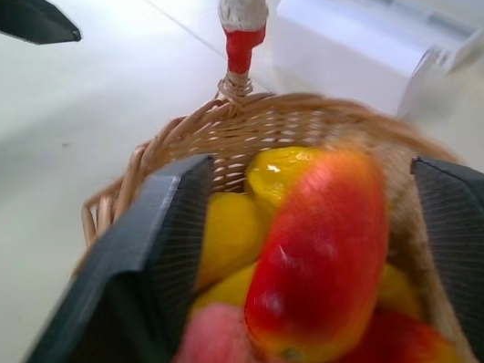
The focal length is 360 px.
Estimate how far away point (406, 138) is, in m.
0.219
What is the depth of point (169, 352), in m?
0.069
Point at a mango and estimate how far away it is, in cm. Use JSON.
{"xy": [312, 296], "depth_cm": 12.1}
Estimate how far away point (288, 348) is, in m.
0.121
